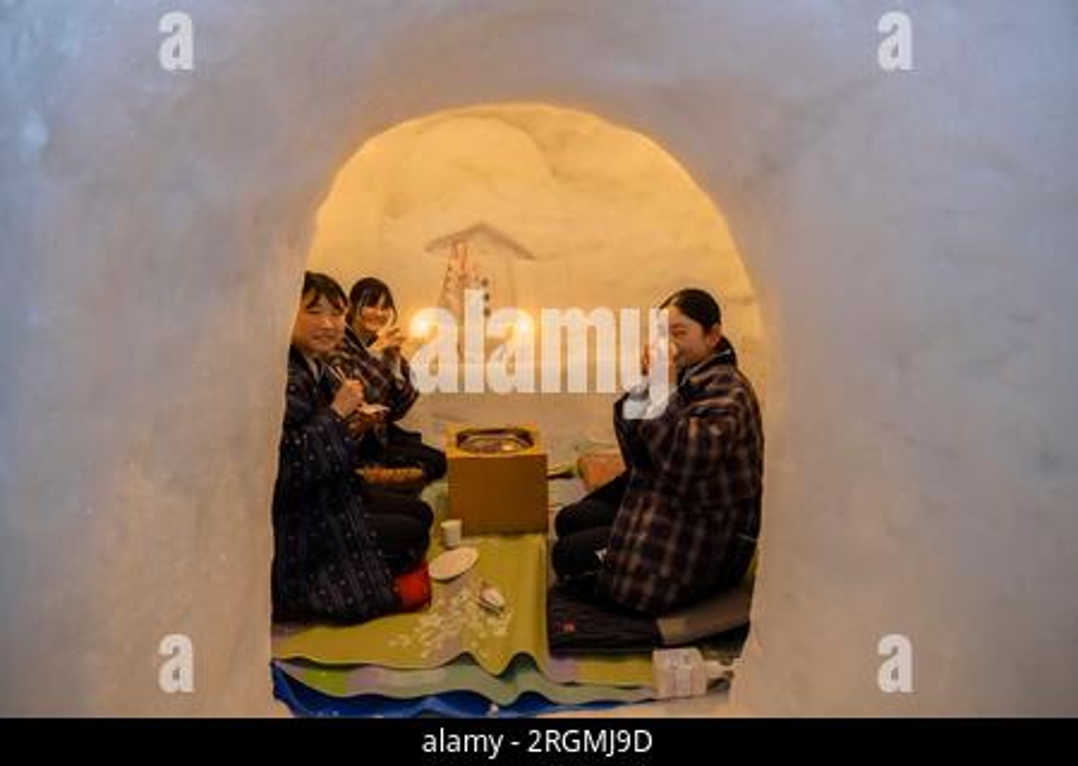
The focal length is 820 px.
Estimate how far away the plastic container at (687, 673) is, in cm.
166.9
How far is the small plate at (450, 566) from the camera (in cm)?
229.1
